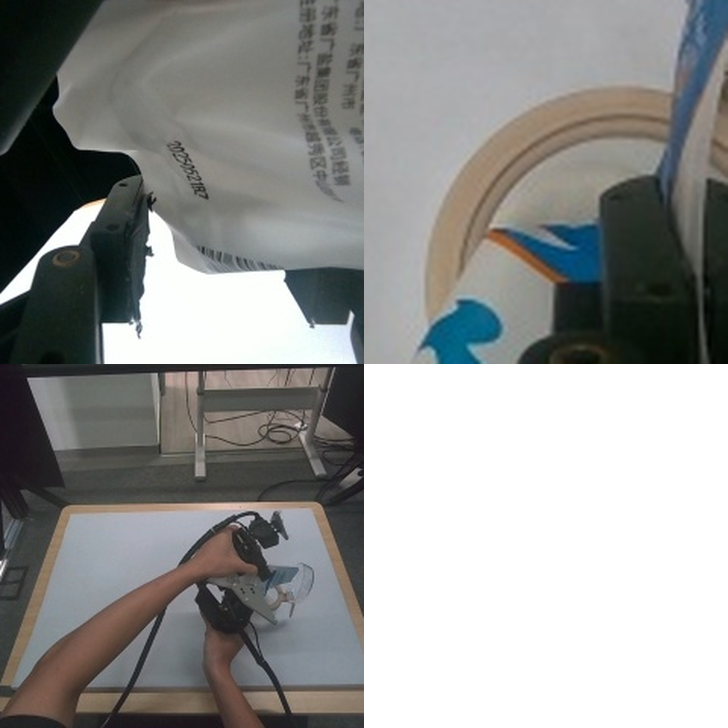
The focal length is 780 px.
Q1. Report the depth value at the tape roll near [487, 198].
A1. 6.0 inches

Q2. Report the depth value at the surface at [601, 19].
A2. 10.3 inches

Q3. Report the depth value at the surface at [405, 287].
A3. 9.4 inches

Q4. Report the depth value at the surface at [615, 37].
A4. 10.2 inches

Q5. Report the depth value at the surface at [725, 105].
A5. 6.3 inches

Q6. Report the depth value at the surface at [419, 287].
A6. 9.4 inches

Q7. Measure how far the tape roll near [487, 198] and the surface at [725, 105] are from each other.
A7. 2.1 inches

